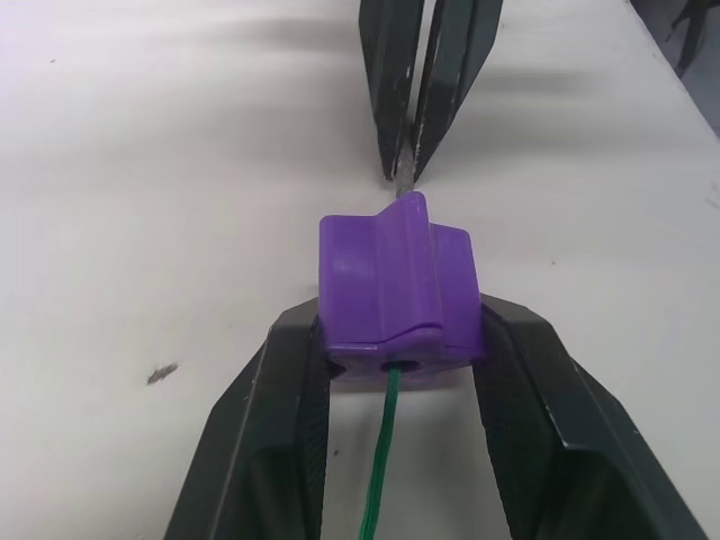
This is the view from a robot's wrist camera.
which one closer to camera, the surface at [379, 222] or the surface at [307, 167]?
Answer: The surface at [379, 222]
The surface at [476, 61] — depth? Round it. Say it as you would aloud.
Answer: Eleven centimetres
I'm wondering how far the surface at [307, 167] is from the purple block at [395, 280]. Round it. Say it as you would aloud.
Answer: Six centimetres
Does the purple block at [395, 280] fall at a range of less than 3 centimetres from the camera? Return a boolean.
Answer: False
Which is the more faraway one, the surface at [564, 371] or the surface at [205, 336]?
Answer: The surface at [205, 336]
